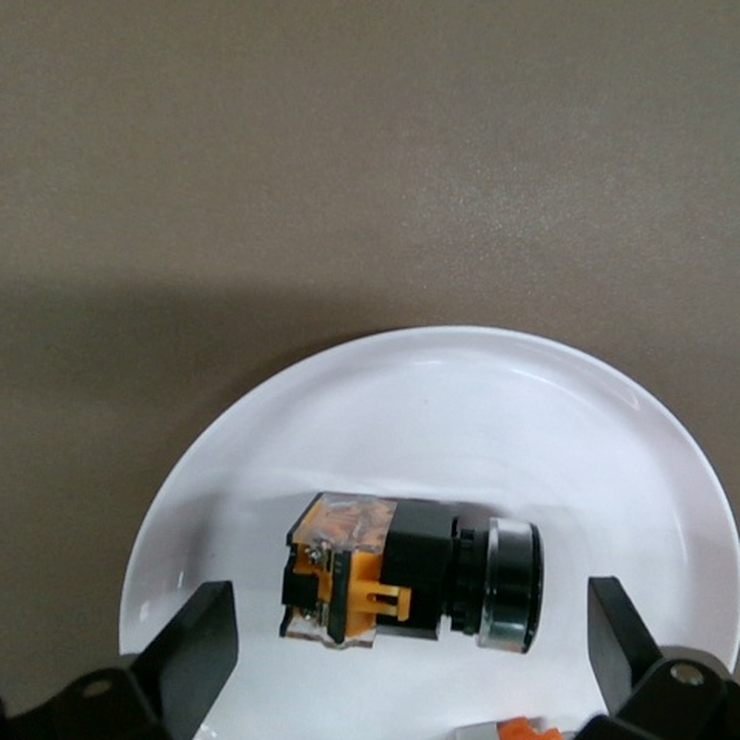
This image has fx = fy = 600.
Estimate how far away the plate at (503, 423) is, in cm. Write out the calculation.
Actual size ≈ 17.2 cm
Edge pixels: (139, 533), (736, 533)
Apparent size = 736 - 139 = 597 px
Depth = focal length × actual size / apparent size = 600 × 17.2 / 597 = 17.3 cm
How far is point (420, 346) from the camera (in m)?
0.168
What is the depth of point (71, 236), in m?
0.164
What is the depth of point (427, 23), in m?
0.166
